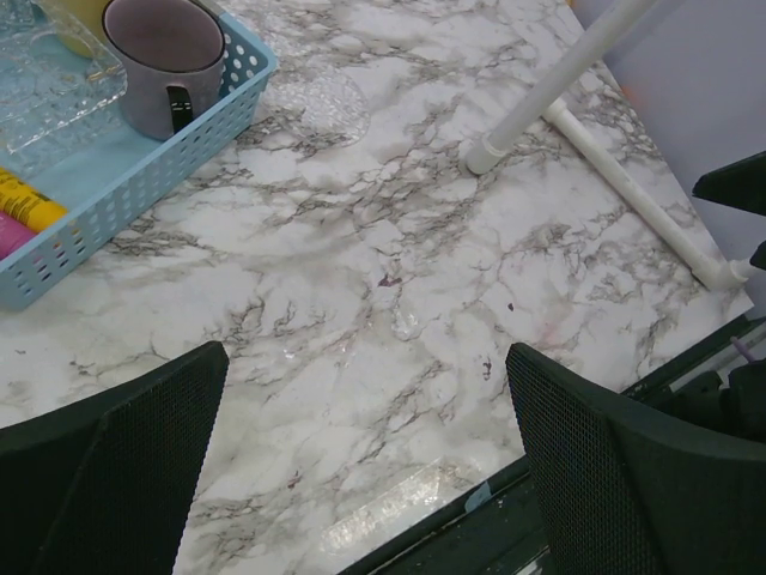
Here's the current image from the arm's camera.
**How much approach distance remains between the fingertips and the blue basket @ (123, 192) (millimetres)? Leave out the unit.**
187

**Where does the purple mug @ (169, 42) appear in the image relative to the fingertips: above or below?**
Above

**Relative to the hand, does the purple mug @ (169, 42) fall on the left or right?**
left

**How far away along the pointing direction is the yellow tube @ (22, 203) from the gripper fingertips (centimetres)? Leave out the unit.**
18.3

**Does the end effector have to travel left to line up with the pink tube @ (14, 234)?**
Yes

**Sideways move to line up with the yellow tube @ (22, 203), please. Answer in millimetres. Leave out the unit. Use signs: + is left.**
256

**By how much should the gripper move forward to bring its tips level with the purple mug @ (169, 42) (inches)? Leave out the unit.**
12.0

